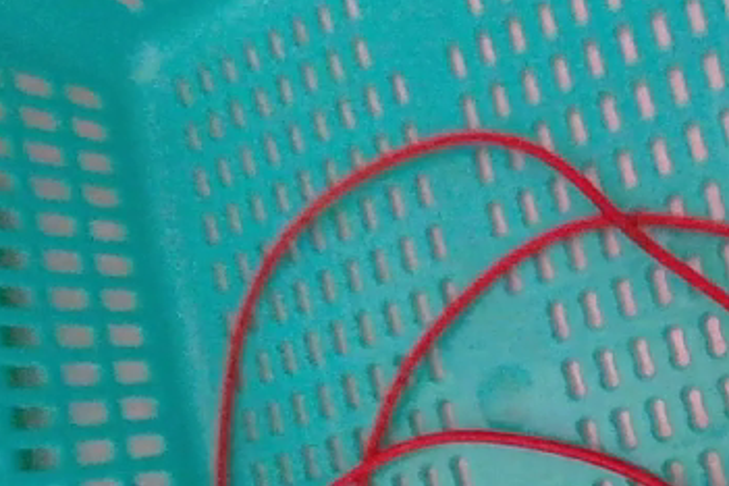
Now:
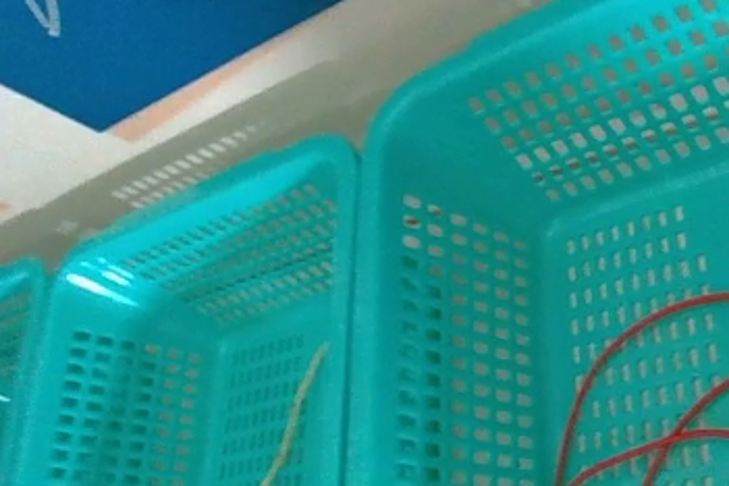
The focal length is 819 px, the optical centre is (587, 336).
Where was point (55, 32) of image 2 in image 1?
out of view
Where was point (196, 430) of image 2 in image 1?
out of view
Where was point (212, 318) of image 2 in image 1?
out of view
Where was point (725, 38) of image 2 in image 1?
out of view
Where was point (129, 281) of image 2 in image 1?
out of view
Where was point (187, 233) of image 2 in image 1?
out of view
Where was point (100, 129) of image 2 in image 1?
out of view
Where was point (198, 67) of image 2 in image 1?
out of view
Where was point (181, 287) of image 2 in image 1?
out of view
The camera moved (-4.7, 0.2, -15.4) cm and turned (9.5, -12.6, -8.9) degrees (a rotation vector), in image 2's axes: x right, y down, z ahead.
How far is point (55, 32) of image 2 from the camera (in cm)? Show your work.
Match in image 1: out of view, so can't triangulate
Estimated depth ≈ 39.7 cm
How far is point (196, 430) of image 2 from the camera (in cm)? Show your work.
Match in image 1: out of view, so can't triangulate
Estimated depth ≈ 53.5 cm
